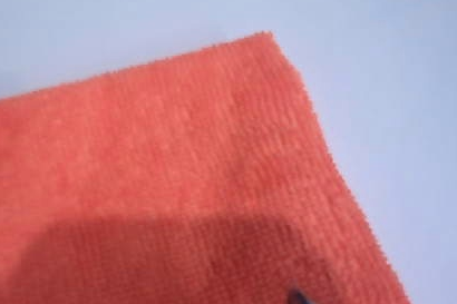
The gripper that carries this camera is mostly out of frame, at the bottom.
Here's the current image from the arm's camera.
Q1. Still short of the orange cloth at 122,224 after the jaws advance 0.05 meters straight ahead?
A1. no

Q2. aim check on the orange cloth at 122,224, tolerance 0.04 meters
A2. yes

